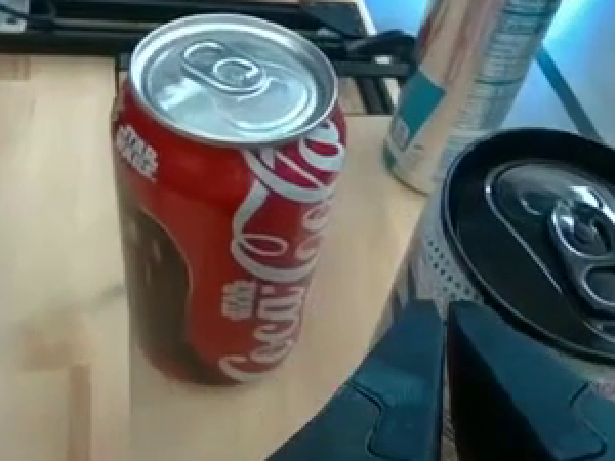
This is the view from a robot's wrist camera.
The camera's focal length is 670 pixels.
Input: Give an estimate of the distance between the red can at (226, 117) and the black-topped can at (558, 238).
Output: Just about 9cm.
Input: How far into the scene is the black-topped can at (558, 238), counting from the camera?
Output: It's roughly 12cm from the lens.
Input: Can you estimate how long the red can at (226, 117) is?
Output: That's around 12cm.
